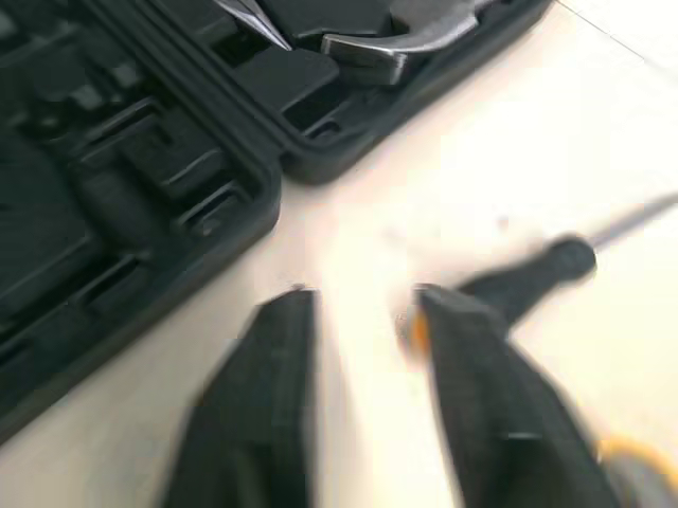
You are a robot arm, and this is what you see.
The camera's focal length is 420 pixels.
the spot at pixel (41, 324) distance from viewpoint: 140 mm.
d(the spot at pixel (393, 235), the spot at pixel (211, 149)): 85 mm.
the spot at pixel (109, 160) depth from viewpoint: 166 mm.
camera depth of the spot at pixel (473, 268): 181 mm.
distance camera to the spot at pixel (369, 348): 165 mm.
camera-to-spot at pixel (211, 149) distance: 167 mm.
